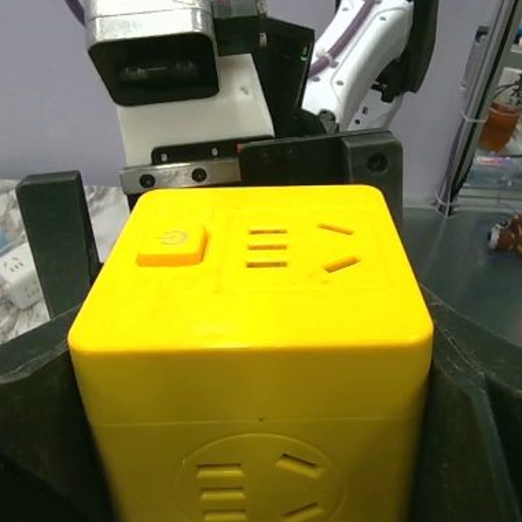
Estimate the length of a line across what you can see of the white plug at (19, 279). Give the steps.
Real size ≈ 7.5 cm
Opposite edges: (6, 253), (32, 304)
Size in pixels = √((32 − 6)² + (304 − 253)²) = 57 px
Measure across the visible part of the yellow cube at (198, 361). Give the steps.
Real size ≈ 5.6 cm
Opposite edges: (73, 361), (429, 361)
Size in pixels = 429 − 73 = 356 px
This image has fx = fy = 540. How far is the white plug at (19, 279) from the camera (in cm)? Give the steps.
Depth = focal length × real size ÷ size in pixels = 540 × 7.5 ÷ 57 = 71.1 cm
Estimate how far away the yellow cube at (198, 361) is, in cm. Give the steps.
Depth = focal length × real size ÷ size in pixels = 540 × 5.6 ÷ 356 = 8.5 cm
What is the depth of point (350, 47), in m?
0.43
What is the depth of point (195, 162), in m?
0.21
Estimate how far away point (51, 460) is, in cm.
8.2
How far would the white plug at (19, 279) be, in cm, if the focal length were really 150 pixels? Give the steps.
Depth = focal length × real size ÷ size in pixels = 150 × 7.5 ÷ 57 = 19.7 cm
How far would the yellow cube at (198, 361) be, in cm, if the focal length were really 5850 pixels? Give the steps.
Depth = focal length × real size ÷ size in pixels = 5850 × 5.6 ÷ 356 = 92.0 cm
